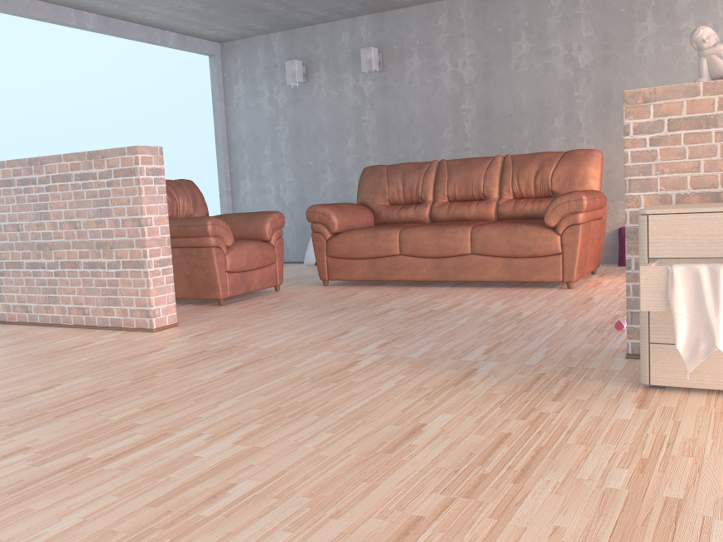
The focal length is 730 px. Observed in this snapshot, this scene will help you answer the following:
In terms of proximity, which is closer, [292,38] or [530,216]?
[530,216]

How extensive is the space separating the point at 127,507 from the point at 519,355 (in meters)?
1.85

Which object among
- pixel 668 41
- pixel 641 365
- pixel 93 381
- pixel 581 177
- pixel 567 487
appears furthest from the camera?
pixel 668 41

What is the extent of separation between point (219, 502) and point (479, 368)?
1.44m

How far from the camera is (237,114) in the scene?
8.18 meters

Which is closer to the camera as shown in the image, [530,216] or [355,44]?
[530,216]

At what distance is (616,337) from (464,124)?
13.0 feet

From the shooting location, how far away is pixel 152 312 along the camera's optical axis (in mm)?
4178

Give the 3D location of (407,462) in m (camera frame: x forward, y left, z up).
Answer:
(1.97, -0.12, -0.51)

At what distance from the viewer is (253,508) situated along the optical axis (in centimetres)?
172

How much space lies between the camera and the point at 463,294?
4997mm

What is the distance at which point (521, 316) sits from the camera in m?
4.03

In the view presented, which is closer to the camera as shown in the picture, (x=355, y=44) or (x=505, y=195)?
(x=505, y=195)

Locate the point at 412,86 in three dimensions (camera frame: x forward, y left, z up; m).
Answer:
(7.16, -0.50, 1.79)

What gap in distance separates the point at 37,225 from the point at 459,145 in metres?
3.96

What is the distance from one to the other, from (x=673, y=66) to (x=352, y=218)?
2.91m

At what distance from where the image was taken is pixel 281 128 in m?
7.93

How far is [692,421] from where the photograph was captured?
2173 millimetres

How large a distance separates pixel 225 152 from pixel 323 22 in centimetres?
182

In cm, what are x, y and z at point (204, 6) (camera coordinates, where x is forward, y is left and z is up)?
(660, 141, 238)

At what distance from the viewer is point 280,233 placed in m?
5.70

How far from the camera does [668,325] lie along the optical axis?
246 cm

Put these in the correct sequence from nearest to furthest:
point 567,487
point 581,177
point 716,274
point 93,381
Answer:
point 567,487 < point 716,274 < point 93,381 < point 581,177
